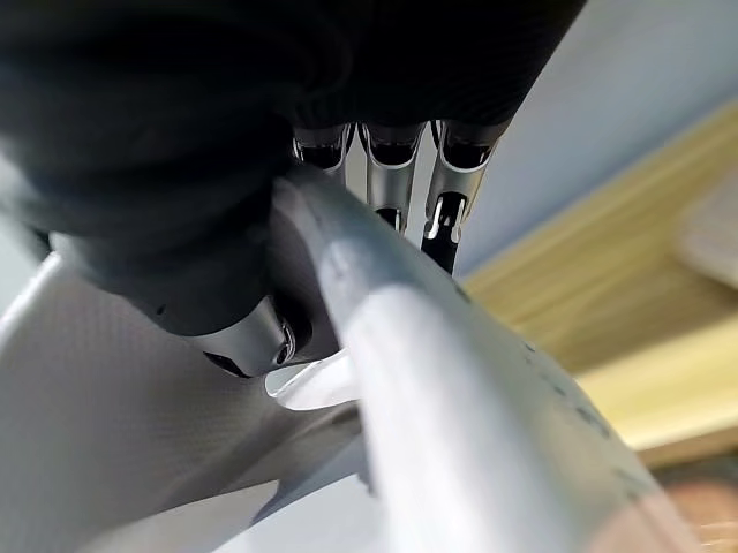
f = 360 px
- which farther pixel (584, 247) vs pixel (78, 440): Pixel (584, 247).
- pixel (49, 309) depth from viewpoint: 8 cm.
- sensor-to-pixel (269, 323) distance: 9 cm.
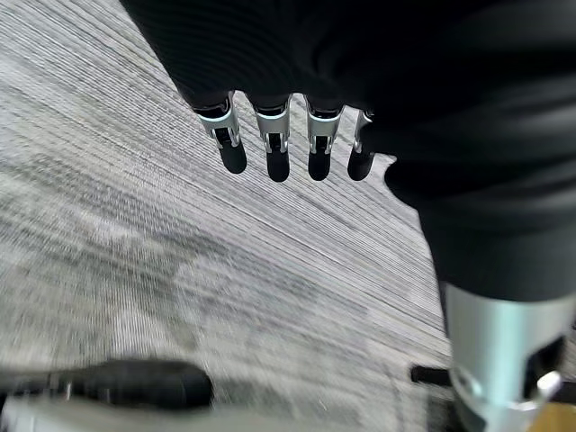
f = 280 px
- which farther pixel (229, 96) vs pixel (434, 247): Pixel (229, 96).
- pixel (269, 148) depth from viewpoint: 18 cm.
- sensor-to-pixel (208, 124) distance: 13 cm.
